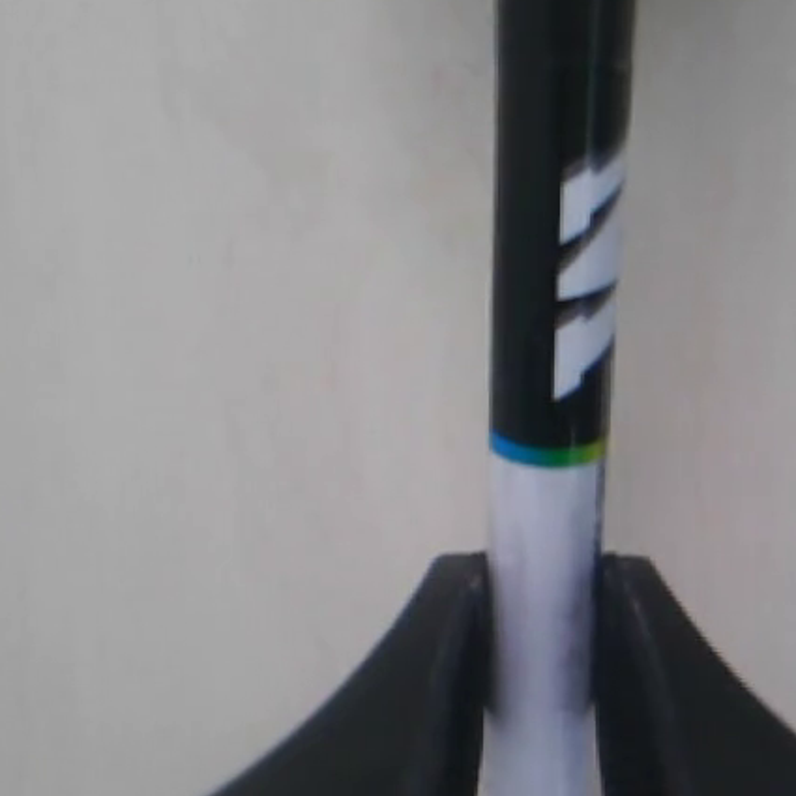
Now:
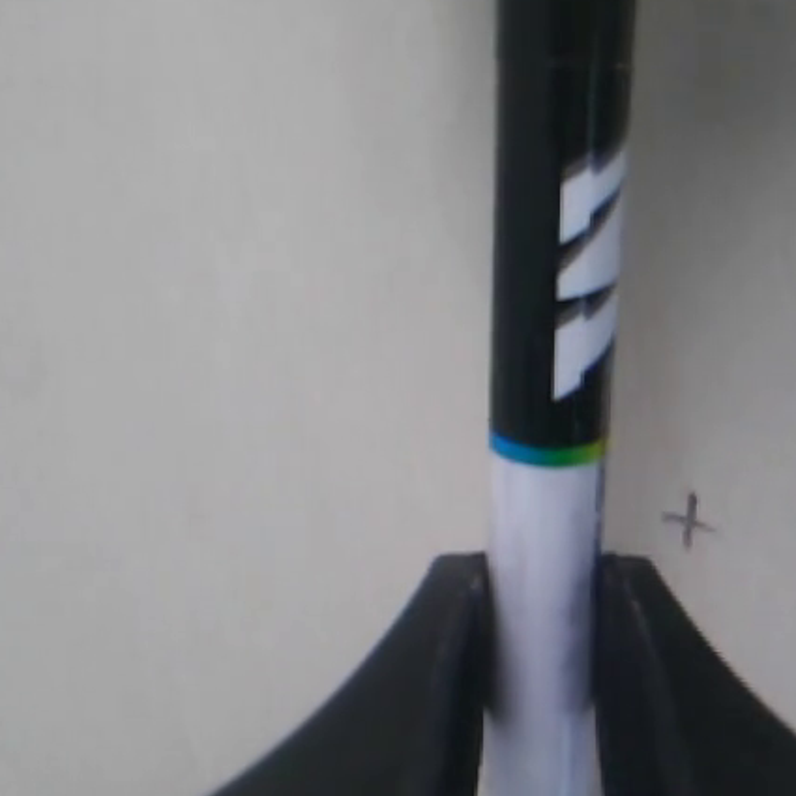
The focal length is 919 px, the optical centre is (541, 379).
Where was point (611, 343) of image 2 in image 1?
moved
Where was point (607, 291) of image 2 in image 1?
moved
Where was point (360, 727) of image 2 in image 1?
on the gripper
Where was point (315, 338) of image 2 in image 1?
out of view
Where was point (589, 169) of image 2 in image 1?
moved
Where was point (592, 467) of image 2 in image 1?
moved
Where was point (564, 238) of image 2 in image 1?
moved
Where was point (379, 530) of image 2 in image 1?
out of view
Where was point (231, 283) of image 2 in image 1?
out of view
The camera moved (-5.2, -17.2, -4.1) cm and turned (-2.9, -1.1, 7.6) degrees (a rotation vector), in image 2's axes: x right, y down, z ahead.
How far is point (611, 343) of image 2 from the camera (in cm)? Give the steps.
Same point in image 1: it moved, so can't triangulate
Depth ~ 9.7 cm
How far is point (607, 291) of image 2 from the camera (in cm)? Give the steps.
Same point in image 1: it moved, so can't triangulate
Depth ~ 9.4 cm
